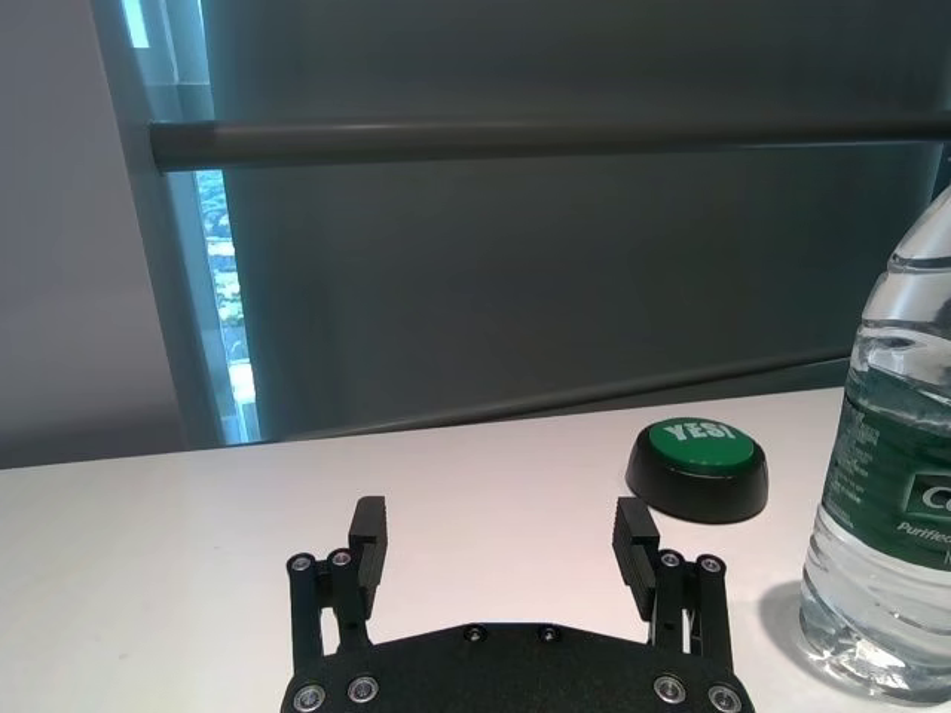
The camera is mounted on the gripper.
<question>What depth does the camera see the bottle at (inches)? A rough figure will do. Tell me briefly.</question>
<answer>9in, roughly.</answer>
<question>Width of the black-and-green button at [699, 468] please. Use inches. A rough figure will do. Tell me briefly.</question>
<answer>roughly 3in</answer>
